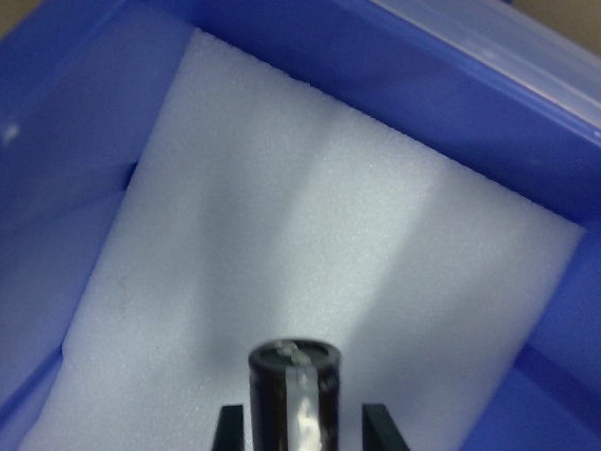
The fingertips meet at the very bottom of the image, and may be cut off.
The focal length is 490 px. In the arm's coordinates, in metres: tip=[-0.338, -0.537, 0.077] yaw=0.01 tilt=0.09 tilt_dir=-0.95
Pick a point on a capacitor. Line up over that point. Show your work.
Capacitor: pixel (294, 416)
Spot straight below the gripper: (302, 432)
Error right in the picture ≈ -0.003 m
Error up in the picture ≈ 0.009 m
Picture right, in the arm's axes = (cos(yaw), sin(yaw)) = (cos(0.01), sin(0.01)) = (1.000, 0.010)
Picture up, in the arm's axes = (-sin(yaw), cos(yaw)) = (-0.010, 1.000)
Move = error right × picture right + error up × picture up = -0.003 × (1.000, 0.010) + 0.009 × (-0.010, 1.000) = (-0.003, 0.009) m
New position = tip + move = (-0.338, -0.537) + (-0.003, 0.009) = (-0.341, -0.528) m
Distance to move = √((-0.003)² + 0.009²) = 0.009 m
Already lined up (within 0.02 m)? 0.009 < 0.02, so yes
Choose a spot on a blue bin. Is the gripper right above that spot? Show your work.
Blue bin: pixel (33, 158)
Spot straight below the gripper: (302, 432)
Error right in the picture ≈ -0.064 m
Error up in the picture ≈ 0.090 m
Picture right, in the arm's axes = (cos(yaw), sin(yaw)) = (cos(0.01), sin(0.01)) = (1.000, 0.010)
Picture up, in the arm's axes = (-sin(yaw), cos(yaw)) = (-0.010, 1.000)
Move = error right × picture right + error up × picture up = -0.064 × (1.000, 0.010) + 0.090 × (-0.010, 1.000) = (-0.065, 0.089) m
New position = tip + move = (-0.338, -0.537) + (-0.065, 0.089) = (-0.403, -0.448) m
Distance to move = √((-0.065)² + 0.089²) = 0.110 m
Lined up (within 0.02 m)? 0.110 ≥ 0.02, so no
